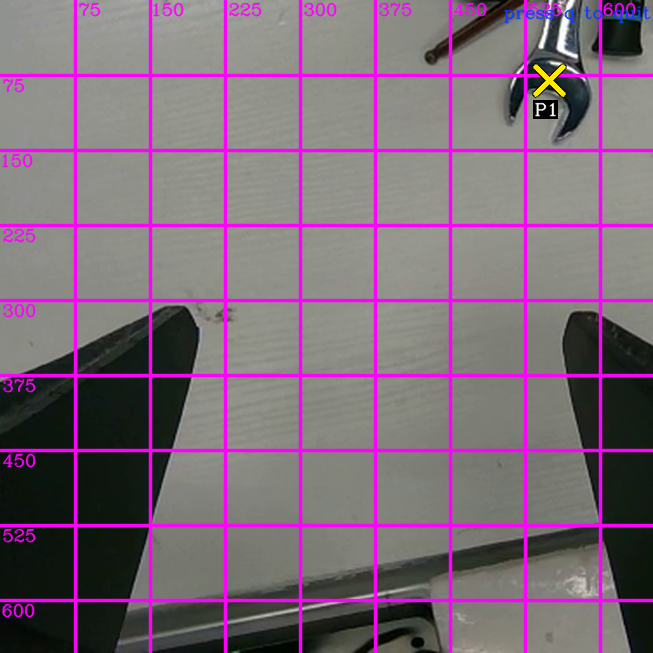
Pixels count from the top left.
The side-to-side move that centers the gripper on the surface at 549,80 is 6.3 cm right.
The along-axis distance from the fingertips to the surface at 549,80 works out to 14.3 cm.
